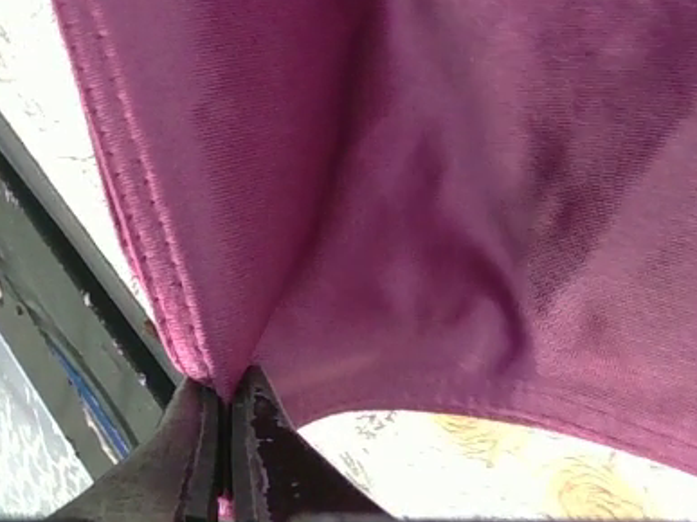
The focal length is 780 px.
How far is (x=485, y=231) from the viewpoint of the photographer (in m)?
0.176

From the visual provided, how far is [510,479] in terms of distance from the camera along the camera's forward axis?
0.654 ft

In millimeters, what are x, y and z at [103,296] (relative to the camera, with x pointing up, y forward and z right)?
(-16, 351, -115)

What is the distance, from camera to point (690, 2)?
0.446ft

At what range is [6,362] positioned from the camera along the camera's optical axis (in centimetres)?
47.0

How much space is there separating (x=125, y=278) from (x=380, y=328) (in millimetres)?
186

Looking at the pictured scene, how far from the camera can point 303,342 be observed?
5.83 inches

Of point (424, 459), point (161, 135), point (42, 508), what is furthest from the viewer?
point (42, 508)

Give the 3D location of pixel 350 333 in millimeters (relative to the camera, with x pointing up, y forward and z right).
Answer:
(-15, 156, 0)

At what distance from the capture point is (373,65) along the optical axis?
0.585ft

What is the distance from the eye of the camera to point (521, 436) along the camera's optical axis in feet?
0.632

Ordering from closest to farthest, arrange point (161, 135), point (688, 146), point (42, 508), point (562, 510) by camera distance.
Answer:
point (161, 135), point (688, 146), point (562, 510), point (42, 508)

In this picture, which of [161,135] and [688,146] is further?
[688,146]

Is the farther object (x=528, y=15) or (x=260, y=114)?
(x=528, y=15)

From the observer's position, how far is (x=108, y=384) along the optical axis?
14.42 inches

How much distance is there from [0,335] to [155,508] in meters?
0.431

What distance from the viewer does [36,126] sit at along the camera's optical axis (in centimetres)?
33.2

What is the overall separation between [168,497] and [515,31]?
11.6cm

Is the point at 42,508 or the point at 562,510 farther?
the point at 42,508

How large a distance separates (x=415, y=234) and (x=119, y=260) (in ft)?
0.577

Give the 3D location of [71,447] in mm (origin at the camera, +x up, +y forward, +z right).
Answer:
(-107, 426, -159)

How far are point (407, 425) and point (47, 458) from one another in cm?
33.2

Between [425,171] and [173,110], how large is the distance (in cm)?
7.8
